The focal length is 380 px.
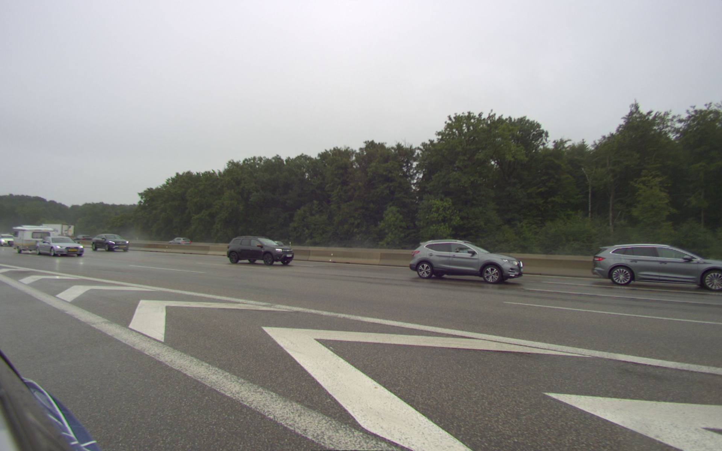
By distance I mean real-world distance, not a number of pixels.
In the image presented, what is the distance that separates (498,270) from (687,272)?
22.0ft

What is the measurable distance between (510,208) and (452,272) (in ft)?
231

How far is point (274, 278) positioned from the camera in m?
14.1

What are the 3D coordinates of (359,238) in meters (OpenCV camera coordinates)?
(0.72, 2.63, 70.98)

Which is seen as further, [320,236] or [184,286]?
[320,236]

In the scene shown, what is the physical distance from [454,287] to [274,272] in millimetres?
8352

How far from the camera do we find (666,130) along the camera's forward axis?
217ft

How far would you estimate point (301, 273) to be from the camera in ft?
55.2

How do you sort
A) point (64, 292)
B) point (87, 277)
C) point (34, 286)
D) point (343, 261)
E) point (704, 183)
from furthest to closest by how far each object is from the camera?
point (704, 183)
point (343, 261)
point (87, 277)
point (34, 286)
point (64, 292)

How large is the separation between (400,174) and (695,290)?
60.4 m

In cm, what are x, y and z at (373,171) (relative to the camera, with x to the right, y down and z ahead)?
(340, -969, 7171)

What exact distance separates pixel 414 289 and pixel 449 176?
53.9 m

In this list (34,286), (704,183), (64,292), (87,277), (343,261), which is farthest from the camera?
(704,183)

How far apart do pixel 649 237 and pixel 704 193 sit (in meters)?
23.0

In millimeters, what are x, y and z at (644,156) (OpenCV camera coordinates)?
(53206, -12228, 69121)

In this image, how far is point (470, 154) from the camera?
218 feet

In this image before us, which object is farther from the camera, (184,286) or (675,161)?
(675,161)

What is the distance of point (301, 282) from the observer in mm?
13049

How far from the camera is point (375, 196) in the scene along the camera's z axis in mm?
73773

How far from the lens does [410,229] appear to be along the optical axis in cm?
7570

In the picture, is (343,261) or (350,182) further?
(350,182)

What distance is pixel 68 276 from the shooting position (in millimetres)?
13368

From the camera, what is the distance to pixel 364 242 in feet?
233
